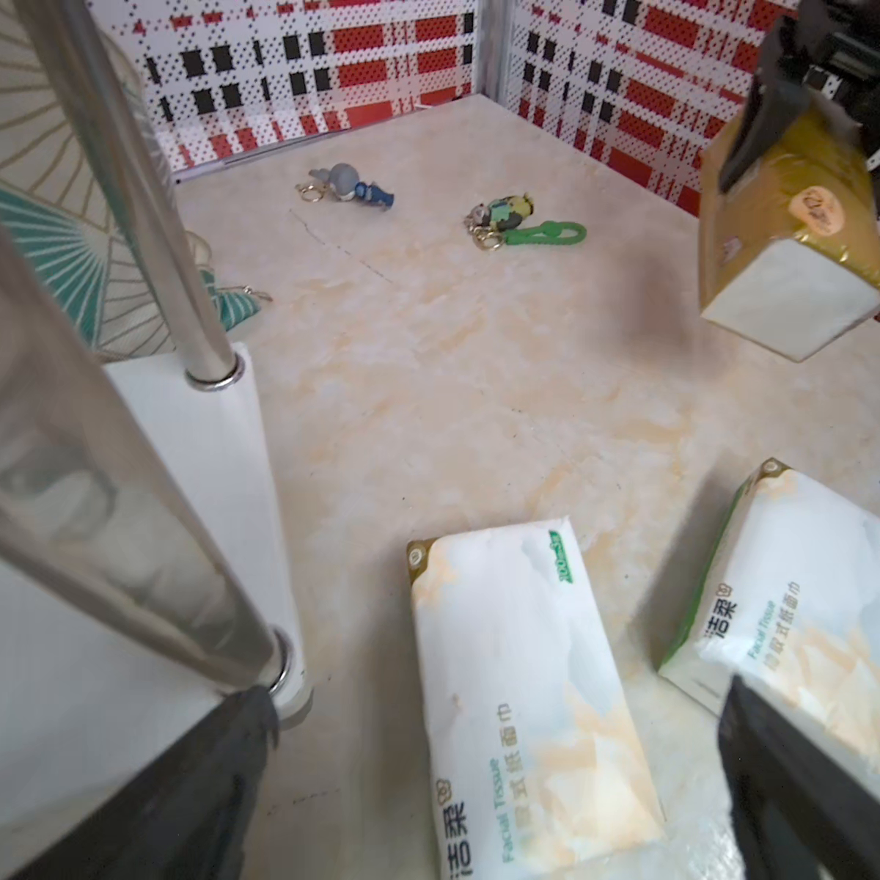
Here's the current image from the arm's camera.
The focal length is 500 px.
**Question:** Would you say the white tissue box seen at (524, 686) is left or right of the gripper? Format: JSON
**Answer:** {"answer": "right"}

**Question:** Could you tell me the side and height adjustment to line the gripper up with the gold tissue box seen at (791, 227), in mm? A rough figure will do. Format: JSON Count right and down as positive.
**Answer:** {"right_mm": 163, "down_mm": -61}

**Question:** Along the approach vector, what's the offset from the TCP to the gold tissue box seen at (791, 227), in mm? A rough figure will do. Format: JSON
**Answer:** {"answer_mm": 223}

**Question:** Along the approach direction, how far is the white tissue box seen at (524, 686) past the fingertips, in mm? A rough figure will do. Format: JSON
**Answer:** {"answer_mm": 79}

